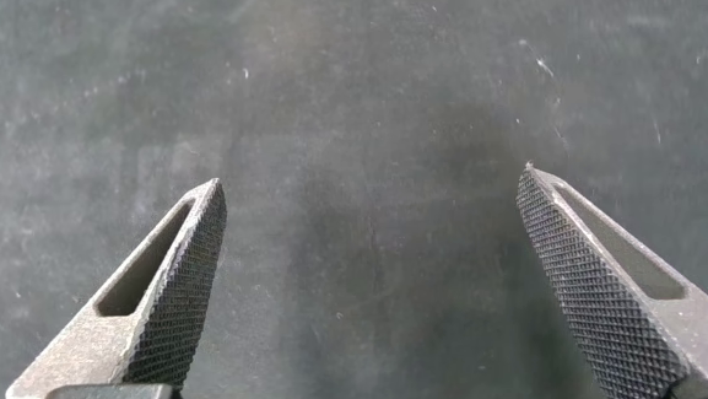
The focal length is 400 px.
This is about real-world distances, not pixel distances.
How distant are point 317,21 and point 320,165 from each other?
9.9 cm

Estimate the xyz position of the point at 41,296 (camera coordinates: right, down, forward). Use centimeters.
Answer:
(-16.0, 4.9, 19.4)

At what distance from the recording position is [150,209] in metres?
0.21

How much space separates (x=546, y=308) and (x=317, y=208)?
119mm

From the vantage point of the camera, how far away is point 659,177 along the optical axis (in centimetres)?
19.7

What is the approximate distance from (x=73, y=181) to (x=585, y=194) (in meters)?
0.27

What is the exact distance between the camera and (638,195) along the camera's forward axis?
0.637 feet

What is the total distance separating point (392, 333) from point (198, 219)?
0.12 meters

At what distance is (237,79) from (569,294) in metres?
0.21

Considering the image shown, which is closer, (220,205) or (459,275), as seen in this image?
(220,205)

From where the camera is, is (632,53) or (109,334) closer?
(109,334)

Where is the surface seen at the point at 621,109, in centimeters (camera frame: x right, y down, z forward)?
(14.1, -4.7, 21.2)

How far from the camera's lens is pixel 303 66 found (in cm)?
23.5

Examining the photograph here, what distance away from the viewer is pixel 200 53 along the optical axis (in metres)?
0.24

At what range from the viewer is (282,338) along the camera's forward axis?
0.18 metres

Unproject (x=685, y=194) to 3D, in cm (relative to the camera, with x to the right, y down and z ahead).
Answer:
(15.8, -0.2, 19.4)

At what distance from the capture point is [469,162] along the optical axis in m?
0.21

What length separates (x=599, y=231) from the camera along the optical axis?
9.4 cm

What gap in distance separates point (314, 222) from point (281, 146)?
0.05m

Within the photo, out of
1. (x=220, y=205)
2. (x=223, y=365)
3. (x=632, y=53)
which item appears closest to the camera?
(x=220, y=205)

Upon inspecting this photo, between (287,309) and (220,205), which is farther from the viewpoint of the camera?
(287,309)

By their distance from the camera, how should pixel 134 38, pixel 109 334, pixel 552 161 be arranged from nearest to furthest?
pixel 109 334
pixel 552 161
pixel 134 38

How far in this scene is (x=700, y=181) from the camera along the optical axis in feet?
0.64
